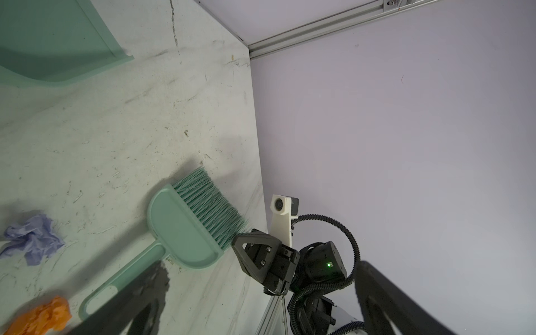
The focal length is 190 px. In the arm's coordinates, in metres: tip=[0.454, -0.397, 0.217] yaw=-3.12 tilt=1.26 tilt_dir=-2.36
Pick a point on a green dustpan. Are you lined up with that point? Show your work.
Green dustpan: at (52, 43)
Going straight down, the gripper lands at: (63, 249)
Offset right in the picture ≈ -0.041 m
Offset up in the picture ≈ 0.167 m
Picture right, in the arm's axes = (cos(yaw), sin(yaw)) = (cos(-3.12), sin(-3.12)) = (-1.000, -0.022)
Picture up, in the arm's axes = (-sin(yaw), cos(yaw)) = (0.022, -1.000)
Move = offset right × picture right + offset up × picture up = -0.041 × (-1.000, -0.022) + 0.167 × (0.022, -1.000) = (0.045, -0.166) m
Target = tip + move = (0.454, -0.397) + (0.045, -0.166) = (0.499, -0.563) m
Distance to move = √(0.045² + (-0.166)²) = 0.172 m
Lined up (within 0.02 m)? 0.172 ≥ 0.02, so no
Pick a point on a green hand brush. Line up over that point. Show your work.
Green hand brush: at (186, 229)
Going straight down, the gripper lands at: (63, 249)
Offset right in the picture ≈ 0.121 m
Offset up in the picture ≈ 0.009 m
Picture right, in the arm's axes = (cos(yaw), sin(yaw)) = (cos(-3.12), sin(-3.12)) = (-1.000, -0.022)
Picture up, in the arm's axes = (-sin(yaw), cos(yaw)) = (0.022, -1.000)
Move = offset right × picture right + offset up × picture up = 0.121 × (-1.000, -0.022) + 0.009 × (0.022, -1.000) = (-0.121, -0.012) m
Target = tip + move = (0.454, -0.397) + (-0.121, -0.012) = (0.333, -0.409) m
Distance to move = √((-0.121)² + (-0.012)²) = 0.122 m
Already lined up (within 0.02 m)? 0.122 ≥ 0.02, so no
